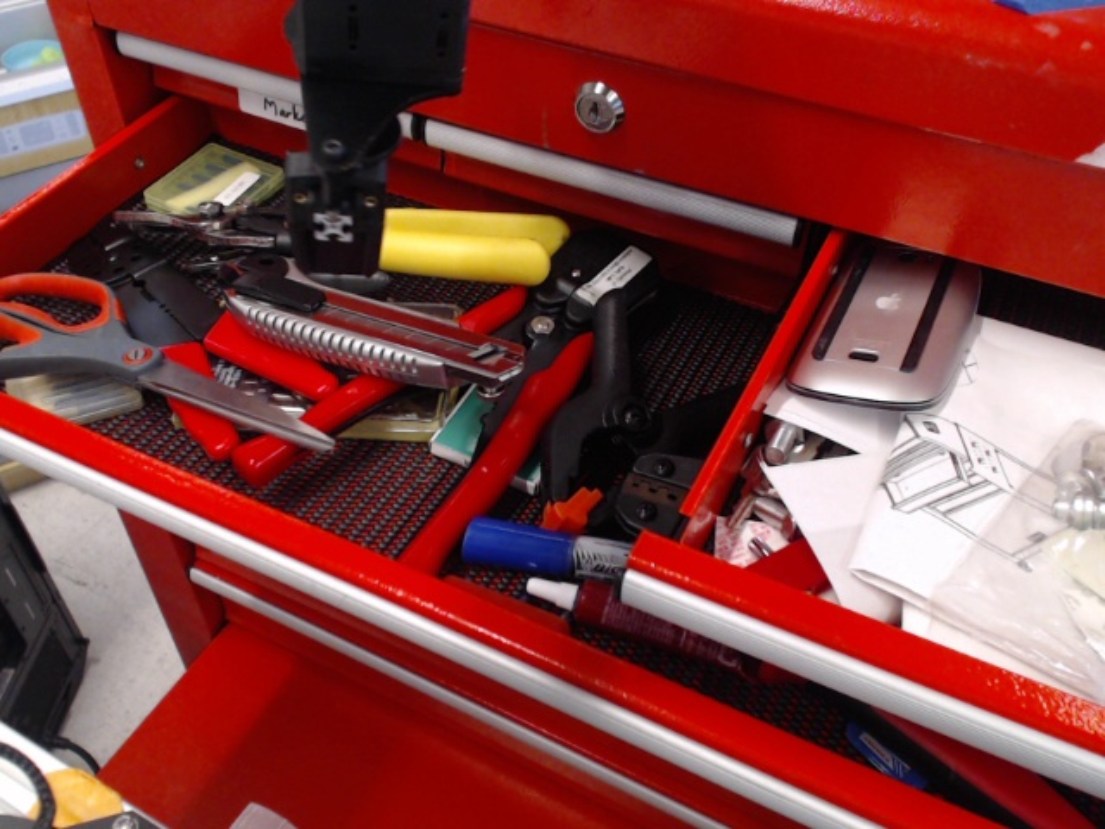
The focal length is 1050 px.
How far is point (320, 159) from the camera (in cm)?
27.5
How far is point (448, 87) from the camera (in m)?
0.297
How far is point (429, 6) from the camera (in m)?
0.276
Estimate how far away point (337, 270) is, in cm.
33.4
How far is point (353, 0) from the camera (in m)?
0.273
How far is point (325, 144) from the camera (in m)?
0.278
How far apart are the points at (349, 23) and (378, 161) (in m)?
0.037
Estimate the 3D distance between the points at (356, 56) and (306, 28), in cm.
1.5
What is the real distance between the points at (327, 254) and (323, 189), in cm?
4.6
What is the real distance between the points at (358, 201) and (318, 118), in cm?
2.5
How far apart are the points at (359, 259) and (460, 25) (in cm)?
8.3
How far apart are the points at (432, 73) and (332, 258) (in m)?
0.068
